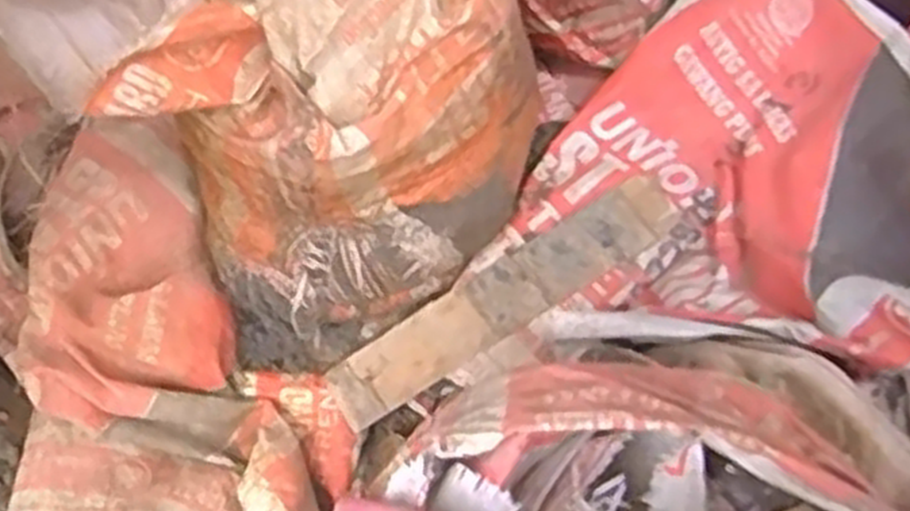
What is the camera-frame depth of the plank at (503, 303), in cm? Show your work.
Edges: (335, 403), (666, 195)
True span across the view ≈ 31.0 cm
Apparent span = √((666 − 335)² + (403 − 195)²) = 391 px
Focal length ≈ 1000 px
Distance = focal length × true span / apparent span = 1000 × 31.0 / 391 = 79.3 cm
